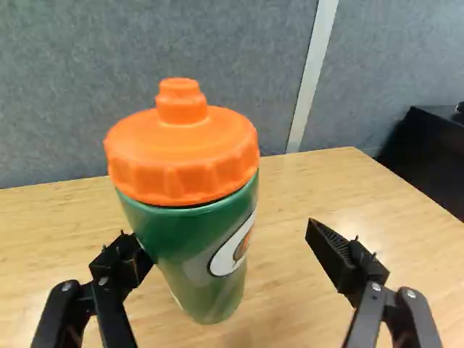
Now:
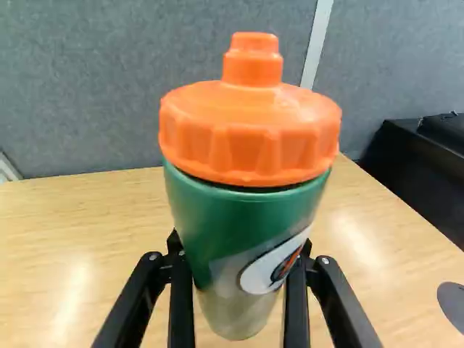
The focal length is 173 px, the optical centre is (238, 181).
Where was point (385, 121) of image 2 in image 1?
[411, 108]
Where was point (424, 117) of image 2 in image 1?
[460, 103]
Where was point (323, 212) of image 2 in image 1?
hidden
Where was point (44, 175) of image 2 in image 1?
out of view
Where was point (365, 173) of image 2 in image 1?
[396, 177]
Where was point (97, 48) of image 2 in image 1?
out of view
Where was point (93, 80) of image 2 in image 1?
out of view
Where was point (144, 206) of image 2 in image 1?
[61, 247]
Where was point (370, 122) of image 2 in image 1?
[393, 110]
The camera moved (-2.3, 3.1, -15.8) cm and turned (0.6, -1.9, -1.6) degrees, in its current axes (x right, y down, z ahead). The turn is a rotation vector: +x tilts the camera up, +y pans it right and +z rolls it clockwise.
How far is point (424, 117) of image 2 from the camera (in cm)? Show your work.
Same point in image 1: (460, 103)
Lens distortion: too large to triangulate
Estimated depth ≈ 56.4 cm
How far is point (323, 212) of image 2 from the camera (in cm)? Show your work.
Same point in image 1: hidden, so can't triangulate
Estimated depth ≈ 39.9 cm
